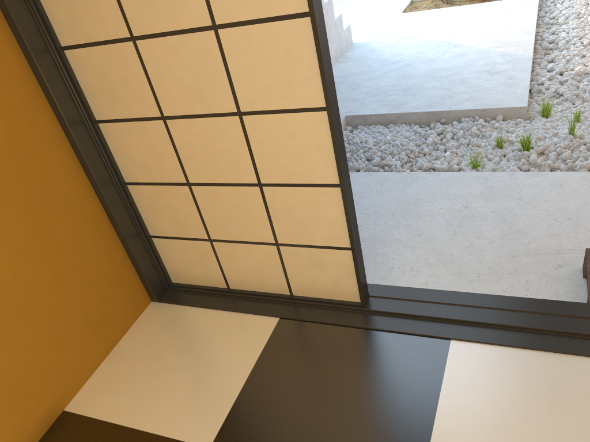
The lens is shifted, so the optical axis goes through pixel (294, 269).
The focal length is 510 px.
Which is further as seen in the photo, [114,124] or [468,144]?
[468,144]

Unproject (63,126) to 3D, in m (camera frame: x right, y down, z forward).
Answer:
(-0.81, -0.50, 1.78)

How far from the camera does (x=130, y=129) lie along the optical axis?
182cm

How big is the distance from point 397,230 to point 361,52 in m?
2.84

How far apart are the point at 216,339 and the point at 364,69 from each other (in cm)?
318

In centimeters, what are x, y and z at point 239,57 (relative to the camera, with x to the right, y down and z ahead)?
(-16, -62, 149)

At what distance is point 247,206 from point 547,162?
1801mm

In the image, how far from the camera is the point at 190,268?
7.27ft

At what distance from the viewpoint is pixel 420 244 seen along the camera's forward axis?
2.42m

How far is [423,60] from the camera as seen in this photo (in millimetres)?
4210

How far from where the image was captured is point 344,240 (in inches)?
70.6

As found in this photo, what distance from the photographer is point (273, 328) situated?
2.00 m

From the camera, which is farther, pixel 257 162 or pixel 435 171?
pixel 435 171

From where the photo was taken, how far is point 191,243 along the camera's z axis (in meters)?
2.10

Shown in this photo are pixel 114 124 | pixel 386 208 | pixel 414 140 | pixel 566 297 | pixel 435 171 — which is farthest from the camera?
pixel 414 140

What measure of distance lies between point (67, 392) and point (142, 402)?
1.00 ft

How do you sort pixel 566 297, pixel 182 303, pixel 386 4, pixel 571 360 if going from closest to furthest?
pixel 571 360
pixel 566 297
pixel 182 303
pixel 386 4

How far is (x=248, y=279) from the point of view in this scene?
2.12 meters

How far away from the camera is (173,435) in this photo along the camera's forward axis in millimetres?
1697

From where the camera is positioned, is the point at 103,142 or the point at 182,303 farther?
the point at 182,303

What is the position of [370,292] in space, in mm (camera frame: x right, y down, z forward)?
(302, 94, 2030)

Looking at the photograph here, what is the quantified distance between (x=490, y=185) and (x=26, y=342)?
228 cm

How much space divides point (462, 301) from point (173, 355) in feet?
3.69
